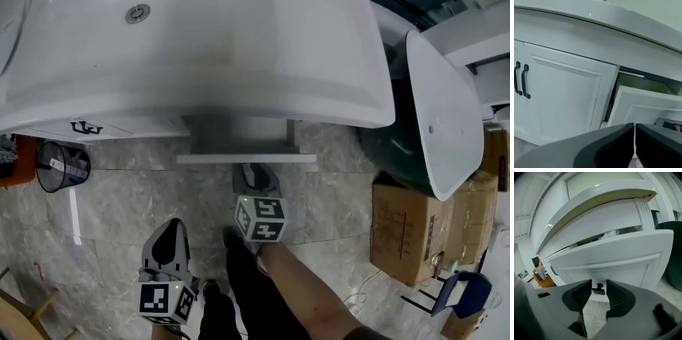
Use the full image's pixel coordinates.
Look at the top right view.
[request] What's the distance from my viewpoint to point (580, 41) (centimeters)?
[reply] It's 28 cm away.
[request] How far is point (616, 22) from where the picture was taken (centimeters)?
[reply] It's about 21 cm away.
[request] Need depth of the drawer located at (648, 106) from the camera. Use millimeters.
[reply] Roughly 225 mm.
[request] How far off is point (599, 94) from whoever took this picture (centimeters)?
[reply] Around 35 cm.
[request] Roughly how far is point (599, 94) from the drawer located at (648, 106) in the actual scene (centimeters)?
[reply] Best guess: 16 cm.
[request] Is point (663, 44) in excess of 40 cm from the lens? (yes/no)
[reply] no
